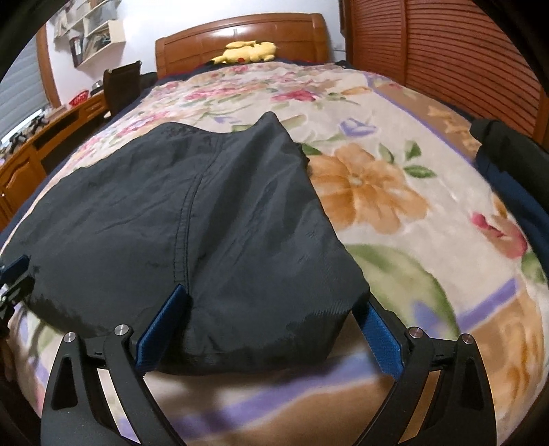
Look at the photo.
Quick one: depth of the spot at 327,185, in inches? 8.2 in
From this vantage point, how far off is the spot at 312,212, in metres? 0.125 m
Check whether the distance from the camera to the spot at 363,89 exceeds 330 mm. yes
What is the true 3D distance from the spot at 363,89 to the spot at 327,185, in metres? 0.466 m
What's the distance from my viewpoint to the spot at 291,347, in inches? 3.2 in
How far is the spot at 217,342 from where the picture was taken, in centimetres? 8.5 cm
